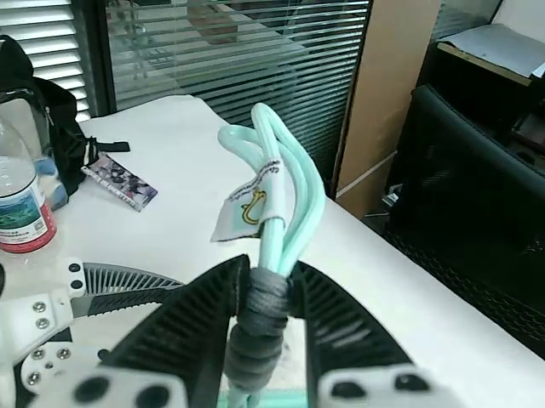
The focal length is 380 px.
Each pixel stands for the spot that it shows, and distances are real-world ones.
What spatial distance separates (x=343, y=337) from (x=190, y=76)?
2.846 ft

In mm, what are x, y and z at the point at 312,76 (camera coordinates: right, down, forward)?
(98, -395, 1182)

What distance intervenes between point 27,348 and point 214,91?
2.751ft

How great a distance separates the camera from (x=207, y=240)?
56.8cm

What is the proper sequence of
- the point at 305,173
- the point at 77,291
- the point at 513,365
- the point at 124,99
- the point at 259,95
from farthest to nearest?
the point at 259,95, the point at 124,99, the point at 513,365, the point at 77,291, the point at 305,173

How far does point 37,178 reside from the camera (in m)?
0.41

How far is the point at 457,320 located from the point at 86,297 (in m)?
0.51

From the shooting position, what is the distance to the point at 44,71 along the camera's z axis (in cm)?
63.7

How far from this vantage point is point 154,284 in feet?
0.80

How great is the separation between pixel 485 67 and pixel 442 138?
3.754 ft

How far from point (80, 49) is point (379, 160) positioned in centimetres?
133.6

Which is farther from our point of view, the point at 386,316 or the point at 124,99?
the point at 124,99

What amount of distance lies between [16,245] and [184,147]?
1.153 ft

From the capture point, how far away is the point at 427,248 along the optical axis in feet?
2.52

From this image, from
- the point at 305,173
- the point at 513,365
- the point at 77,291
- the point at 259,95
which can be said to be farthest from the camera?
the point at 259,95

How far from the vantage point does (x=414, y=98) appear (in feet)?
1.99

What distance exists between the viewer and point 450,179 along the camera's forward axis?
62.6cm

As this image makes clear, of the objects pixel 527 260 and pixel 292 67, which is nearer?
pixel 527 260

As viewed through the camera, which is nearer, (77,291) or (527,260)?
(77,291)

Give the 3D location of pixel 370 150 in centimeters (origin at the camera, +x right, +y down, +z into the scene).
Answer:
(37.1, -22.1, 158.8)

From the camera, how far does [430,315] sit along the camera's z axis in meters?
0.55

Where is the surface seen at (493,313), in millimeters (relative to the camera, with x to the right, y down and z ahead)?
(365, 187, 660)

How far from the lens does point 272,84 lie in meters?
1.08
